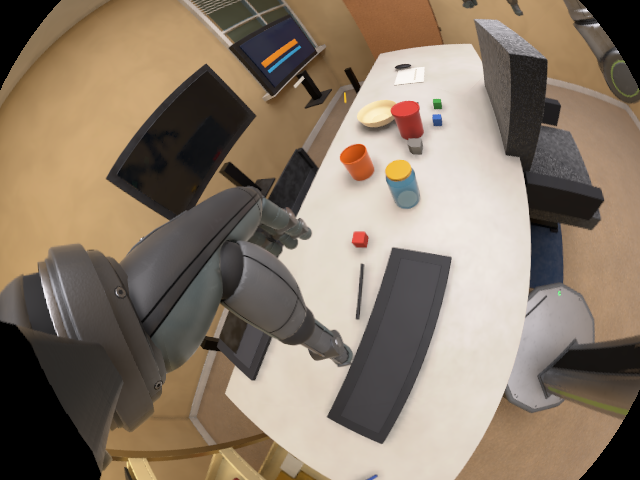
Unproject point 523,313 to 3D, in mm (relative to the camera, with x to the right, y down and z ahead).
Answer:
(426, 154, 281)

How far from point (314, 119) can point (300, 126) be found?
296mm

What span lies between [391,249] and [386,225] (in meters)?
0.080

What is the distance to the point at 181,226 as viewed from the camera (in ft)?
0.232

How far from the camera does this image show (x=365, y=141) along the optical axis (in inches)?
29.35

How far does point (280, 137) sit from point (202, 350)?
2220 millimetres

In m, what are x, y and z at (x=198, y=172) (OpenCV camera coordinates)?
(-0.459, -0.255, 0.687)

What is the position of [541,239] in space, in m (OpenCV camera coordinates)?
(1.320, -0.003, 0.774)

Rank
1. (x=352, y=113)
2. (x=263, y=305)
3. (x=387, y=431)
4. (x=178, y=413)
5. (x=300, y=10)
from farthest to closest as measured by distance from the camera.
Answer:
(x=300, y=10)
(x=178, y=413)
(x=352, y=113)
(x=387, y=431)
(x=263, y=305)

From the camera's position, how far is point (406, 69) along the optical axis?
86.8cm

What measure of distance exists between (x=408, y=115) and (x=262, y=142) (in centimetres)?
162.3

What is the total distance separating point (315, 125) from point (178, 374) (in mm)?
3070

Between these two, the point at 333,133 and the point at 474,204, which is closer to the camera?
the point at 474,204

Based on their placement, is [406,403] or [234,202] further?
[406,403]

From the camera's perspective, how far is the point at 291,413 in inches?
17.03

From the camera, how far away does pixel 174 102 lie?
53.3cm

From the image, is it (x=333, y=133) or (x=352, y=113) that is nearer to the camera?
(x=352, y=113)

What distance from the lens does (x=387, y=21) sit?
1.015m

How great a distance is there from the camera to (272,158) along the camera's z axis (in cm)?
196.5

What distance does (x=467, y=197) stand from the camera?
1.499ft

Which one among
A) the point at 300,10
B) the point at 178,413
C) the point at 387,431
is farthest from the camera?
the point at 300,10

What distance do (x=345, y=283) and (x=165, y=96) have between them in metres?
1.743

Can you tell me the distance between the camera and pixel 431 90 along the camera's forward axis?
0.699 m
